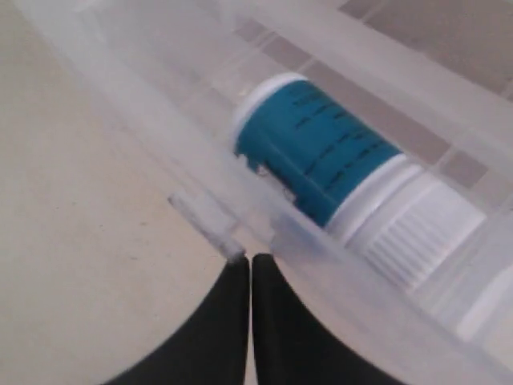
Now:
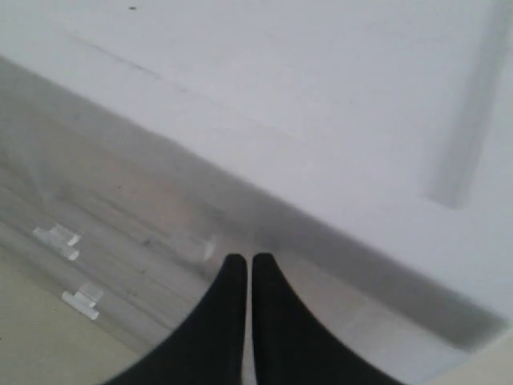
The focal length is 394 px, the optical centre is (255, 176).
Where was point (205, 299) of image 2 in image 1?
on the gripper
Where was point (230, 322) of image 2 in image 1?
on the gripper
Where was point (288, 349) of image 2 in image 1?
on the gripper
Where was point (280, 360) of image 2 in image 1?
on the gripper
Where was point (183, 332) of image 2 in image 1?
on the gripper
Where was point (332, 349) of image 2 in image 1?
on the gripper
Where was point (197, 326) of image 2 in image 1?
on the gripper
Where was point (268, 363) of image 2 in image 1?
on the gripper
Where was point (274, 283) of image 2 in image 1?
on the gripper
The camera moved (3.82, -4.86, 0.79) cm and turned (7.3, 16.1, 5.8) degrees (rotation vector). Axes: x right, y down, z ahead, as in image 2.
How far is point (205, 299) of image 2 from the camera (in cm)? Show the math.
In image 1: it moves with the camera, so can't triangulate
Depth by eye ~ 8.9 cm
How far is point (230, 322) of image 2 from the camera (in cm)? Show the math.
In image 1: it moves with the camera, so can't triangulate
Depth by eye ~ 7.9 cm
